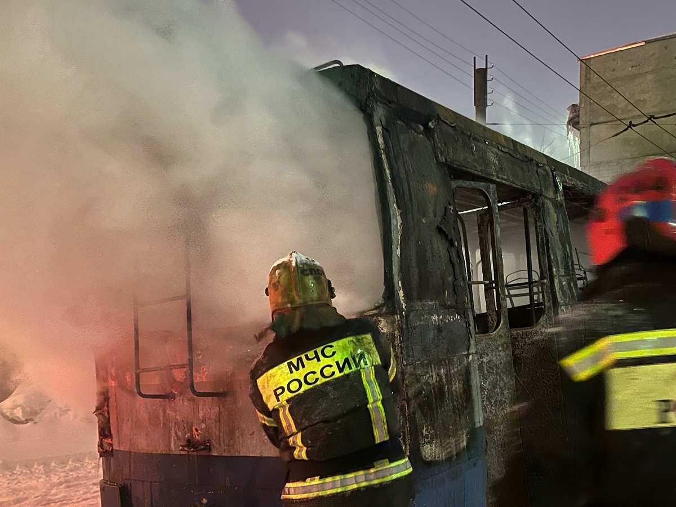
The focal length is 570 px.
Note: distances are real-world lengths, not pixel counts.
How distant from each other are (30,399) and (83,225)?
9.38 m

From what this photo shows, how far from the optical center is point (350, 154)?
10.9 feet

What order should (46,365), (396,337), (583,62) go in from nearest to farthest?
(396,337) → (46,365) → (583,62)

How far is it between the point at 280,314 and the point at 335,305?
2.12 feet

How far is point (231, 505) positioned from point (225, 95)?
2.35 metres

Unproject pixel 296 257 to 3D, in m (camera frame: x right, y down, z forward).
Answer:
(-0.20, 0.02, 2.77)

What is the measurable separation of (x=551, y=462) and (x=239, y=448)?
2455 mm

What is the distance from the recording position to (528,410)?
14.6 ft

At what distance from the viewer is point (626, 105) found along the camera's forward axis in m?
18.1

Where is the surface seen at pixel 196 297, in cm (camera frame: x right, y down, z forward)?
(-90, 28, 365)

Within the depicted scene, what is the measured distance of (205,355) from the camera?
3568 millimetres

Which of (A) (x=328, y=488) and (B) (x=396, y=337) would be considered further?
(B) (x=396, y=337)

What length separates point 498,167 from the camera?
4.36 metres

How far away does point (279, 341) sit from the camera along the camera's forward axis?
8.96 ft

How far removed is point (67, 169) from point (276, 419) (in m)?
1.72

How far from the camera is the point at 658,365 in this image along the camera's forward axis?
1702 millimetres

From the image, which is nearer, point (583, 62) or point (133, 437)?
point (133, 437)

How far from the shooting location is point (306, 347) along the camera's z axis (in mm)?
2646

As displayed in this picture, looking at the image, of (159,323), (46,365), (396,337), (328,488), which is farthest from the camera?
(46,365)

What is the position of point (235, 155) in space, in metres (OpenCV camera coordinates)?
(-0.59, -0.56, 3.29)

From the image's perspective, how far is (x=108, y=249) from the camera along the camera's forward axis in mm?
3443

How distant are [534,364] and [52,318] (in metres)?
3.68

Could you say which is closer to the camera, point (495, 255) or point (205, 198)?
point (205, 198)
